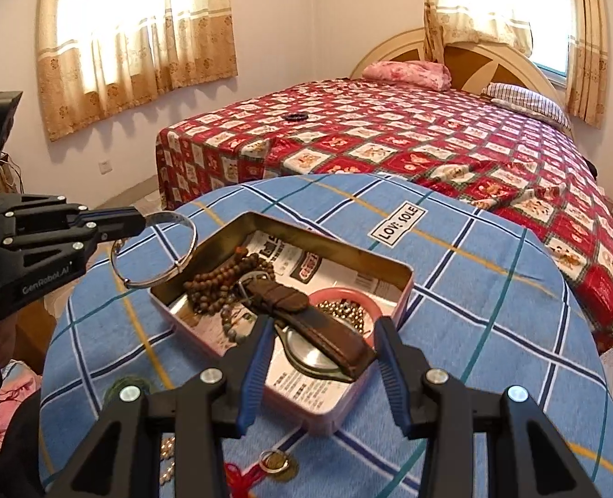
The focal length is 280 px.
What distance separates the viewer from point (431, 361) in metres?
0.203

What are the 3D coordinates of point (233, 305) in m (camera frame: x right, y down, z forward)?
(-0.073, 0.056, 0.271)

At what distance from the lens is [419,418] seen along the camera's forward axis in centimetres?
6.2

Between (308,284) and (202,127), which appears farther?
(202,127)

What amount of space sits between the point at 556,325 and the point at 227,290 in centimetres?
34.0

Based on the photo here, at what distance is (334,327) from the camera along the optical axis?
116mm

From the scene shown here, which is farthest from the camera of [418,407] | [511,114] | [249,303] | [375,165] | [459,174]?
[511,114]

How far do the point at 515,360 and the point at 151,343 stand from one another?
33.8 cm

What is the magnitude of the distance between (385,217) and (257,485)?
328 mm

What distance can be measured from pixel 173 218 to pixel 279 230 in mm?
126

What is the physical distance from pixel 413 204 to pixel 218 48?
2.130 meters

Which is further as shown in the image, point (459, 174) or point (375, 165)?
point (375, 165)

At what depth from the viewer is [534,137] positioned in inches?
31.72

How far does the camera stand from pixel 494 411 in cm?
5.9

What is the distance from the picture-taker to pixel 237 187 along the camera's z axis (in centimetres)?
44.4

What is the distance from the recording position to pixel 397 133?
66.3 centimetres

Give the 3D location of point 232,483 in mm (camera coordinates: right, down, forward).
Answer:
(-54, 161, 140)

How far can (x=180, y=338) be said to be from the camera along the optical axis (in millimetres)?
243

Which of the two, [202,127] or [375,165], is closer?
[375,165]

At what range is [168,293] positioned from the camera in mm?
259

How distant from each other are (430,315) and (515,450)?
0.692 feet

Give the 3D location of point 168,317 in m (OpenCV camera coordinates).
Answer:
(-0.121, 0.059, 0.220)

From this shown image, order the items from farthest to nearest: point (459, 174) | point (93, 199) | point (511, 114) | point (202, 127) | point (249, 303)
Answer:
point (93, 199)
point (511, 114)
point (202, 127)
point (459, 174)
point (249, 303)
